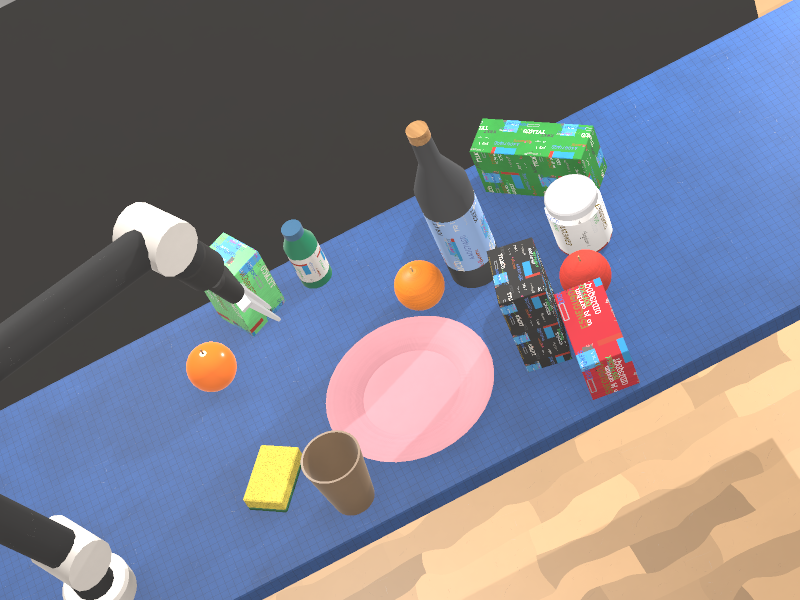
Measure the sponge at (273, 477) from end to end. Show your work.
Real size ≈ 9.3 cm
Opposite edges: (263, 510), (283, 446)
Apparent size = √((283 - 263)² + (510 - 446)²) = 67 px
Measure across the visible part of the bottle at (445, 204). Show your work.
Real size ≈ 7.6 cm
Opposite edges: (423, 214), (474, 192)
Apparent size = √((474 - 423)² + (214 - 192)²) = 56 px
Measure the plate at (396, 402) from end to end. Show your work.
Real size ≈ 22.6 cm
Opposite edges: (359, 445), (465, 326)
Apparent size = √((465 - 359)² + (445 - 326)²) = 159 px
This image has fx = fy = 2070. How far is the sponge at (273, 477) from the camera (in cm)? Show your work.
Distance from the camera = focal length × real size / apparent size = 2070 × 9.3 / 67 = 287.3 cm
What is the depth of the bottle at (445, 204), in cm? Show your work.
Distance from the camera = focal length × real size / apparent size = 2070 × 7.6 / 56 = 280.9 cm
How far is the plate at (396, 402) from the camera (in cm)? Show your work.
Distance from the camera = focal length × real size / apparent size = 2070 × 22.6 / 159 = 294.2 cm
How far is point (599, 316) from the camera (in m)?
2.727
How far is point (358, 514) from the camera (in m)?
2.745
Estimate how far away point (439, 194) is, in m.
2.767
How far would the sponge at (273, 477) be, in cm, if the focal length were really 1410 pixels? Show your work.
Distance from the camera = focal length × real size / apparent size = 1410 × 9.3 / 67 = 195.7 cm
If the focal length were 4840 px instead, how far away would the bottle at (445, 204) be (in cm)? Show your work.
Distance from the camera = focal length × real size / apparent size = 4840 × 7.6 / 56 = 656.9 cm
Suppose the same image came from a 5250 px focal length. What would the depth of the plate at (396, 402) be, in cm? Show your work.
Distance from the camera = focal length × real size / apparent size = 5250 × 22.6 / 159 = 746.2 cm
